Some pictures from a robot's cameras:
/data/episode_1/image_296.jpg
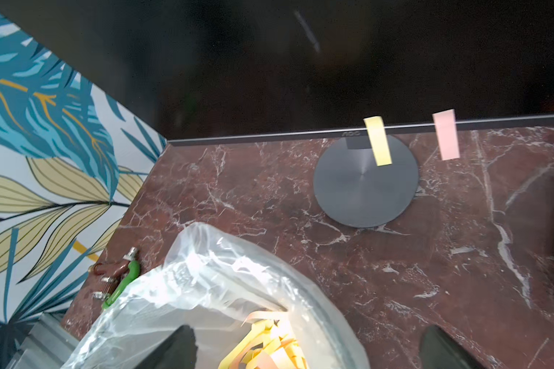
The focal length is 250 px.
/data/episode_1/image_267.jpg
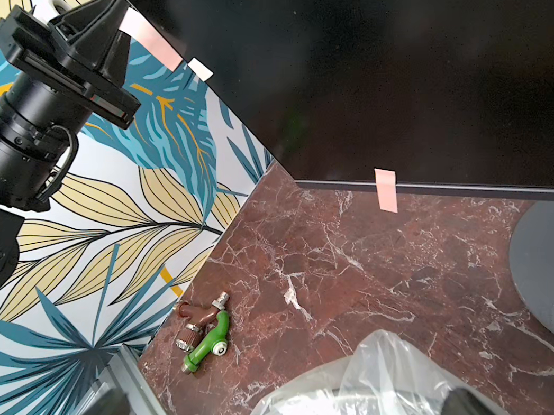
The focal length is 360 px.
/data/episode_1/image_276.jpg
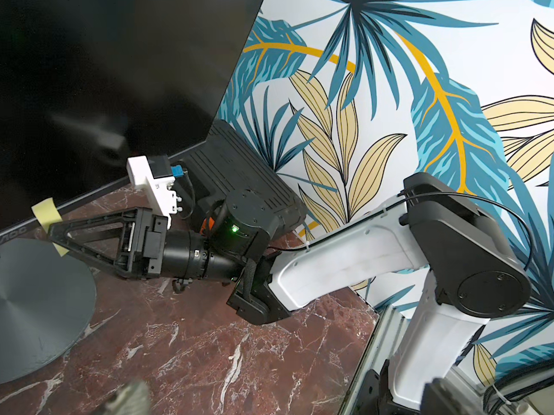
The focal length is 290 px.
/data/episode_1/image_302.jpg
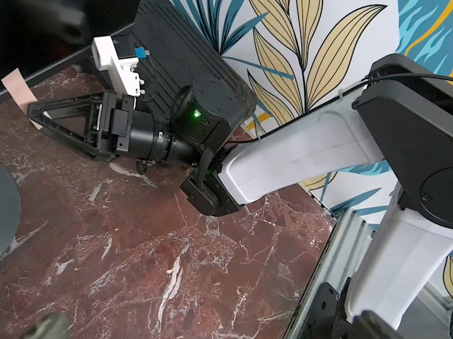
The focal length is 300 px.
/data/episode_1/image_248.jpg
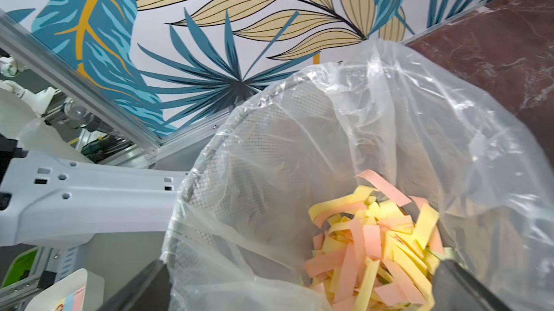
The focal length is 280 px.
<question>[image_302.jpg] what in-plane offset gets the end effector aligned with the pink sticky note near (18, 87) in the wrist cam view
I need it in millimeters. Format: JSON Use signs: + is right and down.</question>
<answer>{"right_mm": -199, "down_mm": -8}</answer>
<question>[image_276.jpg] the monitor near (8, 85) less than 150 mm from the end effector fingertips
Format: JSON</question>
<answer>{"value": false}</answer>
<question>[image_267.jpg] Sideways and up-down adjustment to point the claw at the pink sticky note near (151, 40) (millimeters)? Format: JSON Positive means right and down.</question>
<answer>{"right_mm": -117, "down_mm": -68}</answer>
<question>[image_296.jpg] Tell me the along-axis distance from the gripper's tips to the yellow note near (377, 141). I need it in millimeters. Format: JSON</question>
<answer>{"value_mm": 252}</answer>
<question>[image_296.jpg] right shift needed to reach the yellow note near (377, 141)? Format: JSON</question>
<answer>{"value": true}</answer>
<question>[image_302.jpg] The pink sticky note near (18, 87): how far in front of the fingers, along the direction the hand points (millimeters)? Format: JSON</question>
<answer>{"value_mm": 245}</answer>
